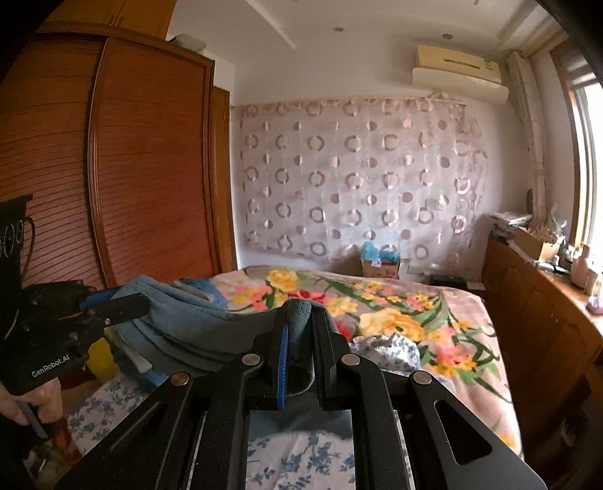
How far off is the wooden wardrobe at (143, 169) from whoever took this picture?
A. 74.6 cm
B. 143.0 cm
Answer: A. 74.6 cm
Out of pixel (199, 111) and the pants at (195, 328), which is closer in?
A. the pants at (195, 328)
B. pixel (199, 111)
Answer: A. the pants at (195, 328)
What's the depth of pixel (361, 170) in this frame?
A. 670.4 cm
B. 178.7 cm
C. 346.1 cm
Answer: B. 178.7 cm
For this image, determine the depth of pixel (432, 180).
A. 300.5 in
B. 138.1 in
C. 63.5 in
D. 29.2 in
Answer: C. 63.5 in
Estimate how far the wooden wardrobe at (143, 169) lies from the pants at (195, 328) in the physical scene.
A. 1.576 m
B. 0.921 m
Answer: B. 0.921 m
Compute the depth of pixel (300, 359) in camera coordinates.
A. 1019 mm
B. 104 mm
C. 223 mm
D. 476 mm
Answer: B. 104 mm
